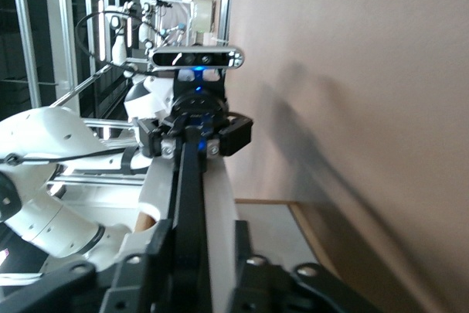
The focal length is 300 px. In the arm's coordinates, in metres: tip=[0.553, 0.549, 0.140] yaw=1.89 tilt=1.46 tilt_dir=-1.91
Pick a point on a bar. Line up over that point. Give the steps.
Bar: at (189, 198)
Spot straight below the gripper: (438, 239)
Offset right in the image ≈ -0.003 m
Offset up in the image ≈ 0.022 m
Image right, in the arm's axes = (cos(yaw), sin(yaw)) = (cos(1.89), sin(1.89)) = (-0.314, 0.949)
Image up, in the arm's axes = (-sin(yaw), cos(yaw)) = (-0.949, -0.314)
Move = offset right × image right + offset up × image up = -0.003 × (-0.314, 0.949) + 0.022 × (-0.949, -0.314) = (-0.020, -0.010) m
New position = tip + move = (0.553, 0.549) + (-0.020, -0.010) = (0.533, 0.539) m
Distance to move = √((-0.020)² + (-0.010)²) = 0.022 m
Already lined up (within 0.02 m)? 0.022 ≥ 0.02, so no
